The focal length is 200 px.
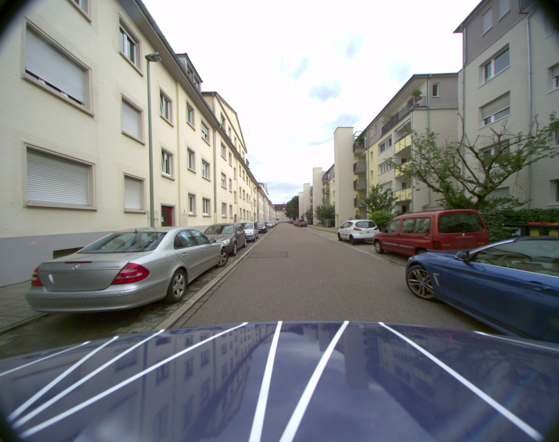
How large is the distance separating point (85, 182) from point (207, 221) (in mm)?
9962

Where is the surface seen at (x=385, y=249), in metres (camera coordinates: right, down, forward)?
(4.34, 1.10, 8.16)

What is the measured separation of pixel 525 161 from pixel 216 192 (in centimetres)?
1962

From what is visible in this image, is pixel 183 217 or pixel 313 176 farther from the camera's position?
pixel 313 176

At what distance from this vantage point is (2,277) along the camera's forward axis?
4.30 metres

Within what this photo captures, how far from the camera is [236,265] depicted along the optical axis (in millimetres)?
7481

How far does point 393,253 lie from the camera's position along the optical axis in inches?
297

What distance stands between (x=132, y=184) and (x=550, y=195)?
19.6 meters

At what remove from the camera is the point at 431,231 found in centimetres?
572

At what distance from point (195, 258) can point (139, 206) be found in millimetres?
6170

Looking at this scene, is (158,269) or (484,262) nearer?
(484,262)

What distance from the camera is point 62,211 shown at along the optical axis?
5.49 meters

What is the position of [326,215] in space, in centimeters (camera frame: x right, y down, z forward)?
(961, -171, 4109)

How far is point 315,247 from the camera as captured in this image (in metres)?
11.6

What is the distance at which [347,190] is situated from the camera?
3150 centimetres

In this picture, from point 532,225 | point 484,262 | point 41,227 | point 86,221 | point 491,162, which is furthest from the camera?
point 491,162

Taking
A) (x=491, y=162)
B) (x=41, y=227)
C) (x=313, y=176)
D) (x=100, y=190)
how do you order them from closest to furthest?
(x=41, y=227) → (x=100, y=190) → (x=491, y=162) → (x=313, y=176)

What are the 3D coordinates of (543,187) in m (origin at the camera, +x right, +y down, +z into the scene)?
(13.15, -1.76, 9.81)

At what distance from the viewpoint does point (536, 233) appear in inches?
316

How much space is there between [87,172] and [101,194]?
2.52ft

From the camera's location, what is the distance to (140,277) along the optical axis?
2954 millimetres

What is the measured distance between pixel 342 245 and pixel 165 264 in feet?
36.5

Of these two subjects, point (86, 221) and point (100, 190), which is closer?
point (86, 221)
